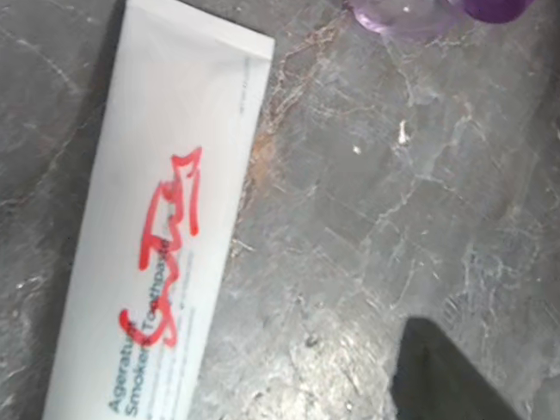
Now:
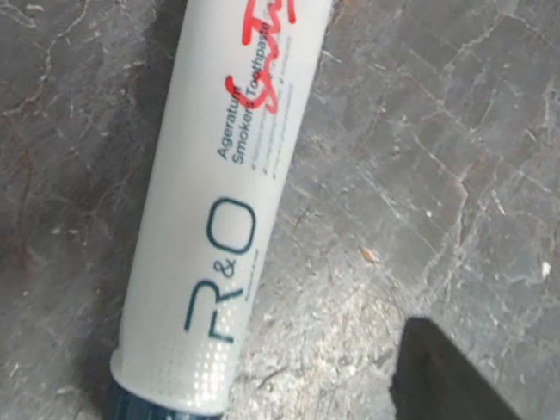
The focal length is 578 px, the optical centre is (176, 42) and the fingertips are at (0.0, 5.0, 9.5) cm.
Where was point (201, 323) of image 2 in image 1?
out of view
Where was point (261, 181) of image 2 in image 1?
out of view
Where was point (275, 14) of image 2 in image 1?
[176, 227]
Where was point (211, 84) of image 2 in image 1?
[104, 322]
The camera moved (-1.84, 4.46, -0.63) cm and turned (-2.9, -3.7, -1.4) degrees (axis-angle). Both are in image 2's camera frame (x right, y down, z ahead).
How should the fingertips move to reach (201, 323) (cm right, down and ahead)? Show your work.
Match in image 1: out of view, so can't triangulate
Estimated depth ≈ 12.9 cm
Right of the camera ≈ 0.6 cm
Down from the camera ≈ 5.9 cm
From the fingertips = (right, down, depth) - fingertips = (0.6, 5.9, 12.9) - (0.0, 5.0, 9.5) = (0.6, 0.9, 3.4) cm
Between the fingers? no
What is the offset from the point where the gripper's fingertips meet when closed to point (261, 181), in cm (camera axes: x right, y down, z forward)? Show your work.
Match in image 1: out of view, so can't triangulate
Estimated depth ≈ 14.3 cm
Right of the camera ≈ 2.1 cm
Down from the camera ≈ 3.2 cm
From the fingertips = (right, down, depth) - fingertips = (2.1, 3.2, 14.3) - (0.0, 5.0, 9.5) = (2.1, -1.8, 4.8) cm
Between the fingers? no
